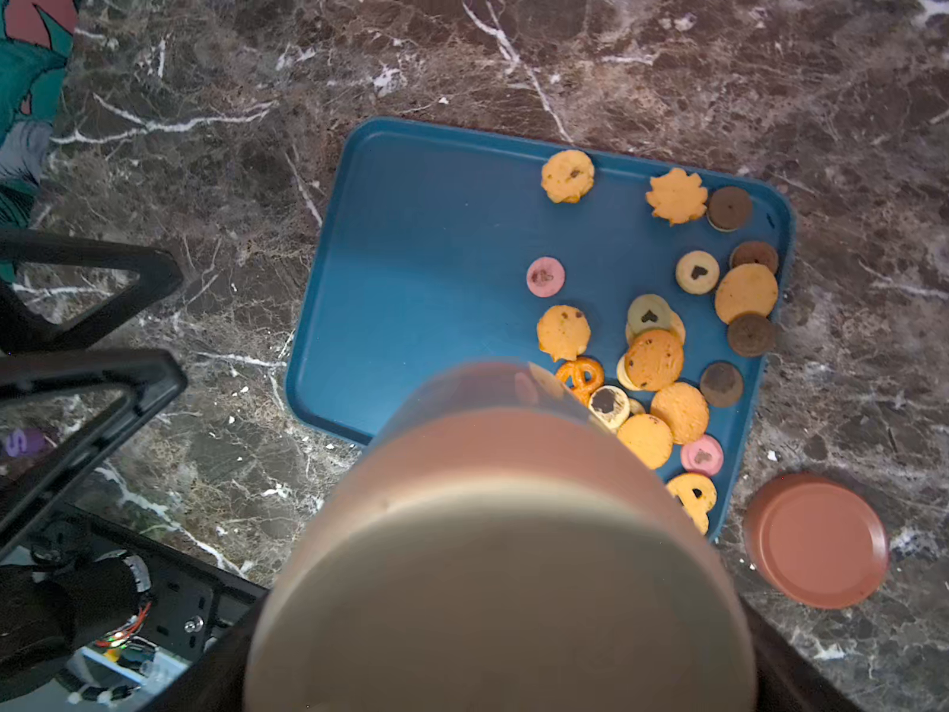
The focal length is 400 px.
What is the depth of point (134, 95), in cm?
42.9
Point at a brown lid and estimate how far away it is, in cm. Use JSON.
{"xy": [815, 540], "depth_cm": 27.6}
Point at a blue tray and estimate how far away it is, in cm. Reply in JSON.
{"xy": [424, 258], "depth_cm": 35.6}
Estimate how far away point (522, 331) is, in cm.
33.5
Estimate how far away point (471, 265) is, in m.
0.347
